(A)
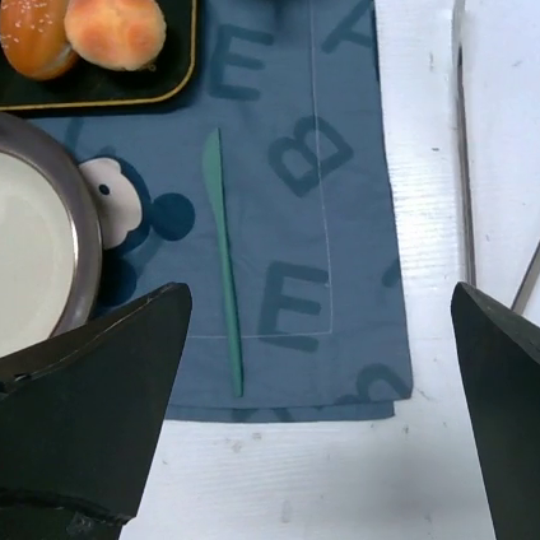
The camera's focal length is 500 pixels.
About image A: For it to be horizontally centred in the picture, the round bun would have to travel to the right.
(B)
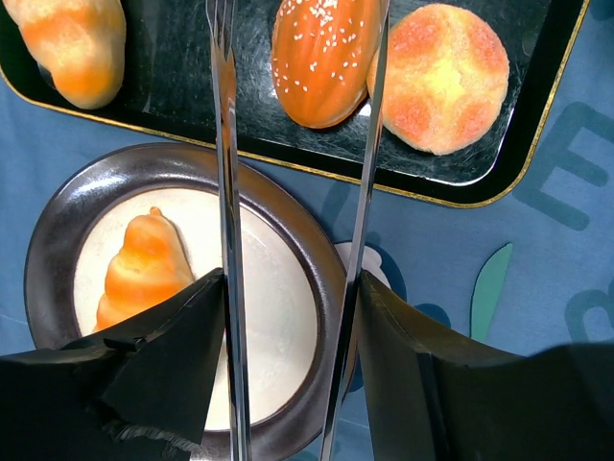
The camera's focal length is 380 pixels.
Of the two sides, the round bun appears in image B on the right.
